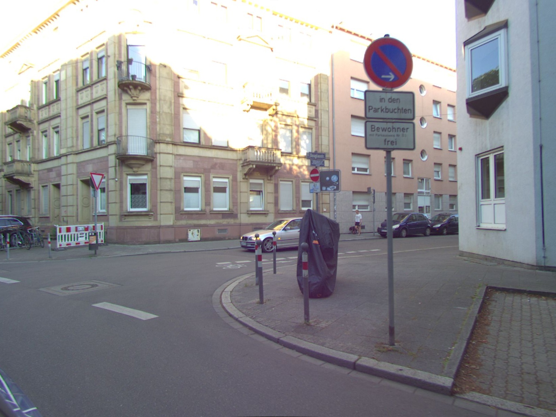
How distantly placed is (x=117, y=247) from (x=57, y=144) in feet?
33.9

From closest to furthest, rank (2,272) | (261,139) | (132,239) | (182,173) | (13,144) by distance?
1. (2,272)
2. (132,239)
3. (182,173)
4. (261,139)
5. (13,144)

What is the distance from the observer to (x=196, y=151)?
18.9m

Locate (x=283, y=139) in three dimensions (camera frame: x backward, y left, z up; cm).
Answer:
(-2217, -31, 427)

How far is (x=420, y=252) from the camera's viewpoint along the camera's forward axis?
13.4 m

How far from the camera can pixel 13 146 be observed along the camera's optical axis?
26.0 m

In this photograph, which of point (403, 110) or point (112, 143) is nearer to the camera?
point (403, 110)

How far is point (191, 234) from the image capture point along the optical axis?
18.4 m

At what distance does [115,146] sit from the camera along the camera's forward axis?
58.1 feet

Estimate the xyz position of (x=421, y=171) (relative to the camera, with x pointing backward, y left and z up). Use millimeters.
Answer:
(-29415, -12168, 3038)

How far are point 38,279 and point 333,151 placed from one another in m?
19.3

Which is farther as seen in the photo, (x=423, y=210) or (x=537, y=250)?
(x=423, y=210)

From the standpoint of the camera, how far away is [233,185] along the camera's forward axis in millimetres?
20057

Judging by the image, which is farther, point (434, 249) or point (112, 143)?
point (112, 143)

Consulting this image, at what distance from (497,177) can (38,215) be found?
25993mm

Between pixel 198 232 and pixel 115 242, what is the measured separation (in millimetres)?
4174

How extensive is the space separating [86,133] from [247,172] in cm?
961

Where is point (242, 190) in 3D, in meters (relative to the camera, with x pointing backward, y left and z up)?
(-20.17, 2.08, 1.01)

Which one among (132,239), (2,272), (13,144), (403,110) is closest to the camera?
(403,110)

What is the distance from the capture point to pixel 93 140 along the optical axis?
19148mm

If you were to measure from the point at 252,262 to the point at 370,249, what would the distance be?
6513 mm

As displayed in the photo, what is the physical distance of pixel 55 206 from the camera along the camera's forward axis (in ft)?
73.3

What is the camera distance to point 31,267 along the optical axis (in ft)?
37.2
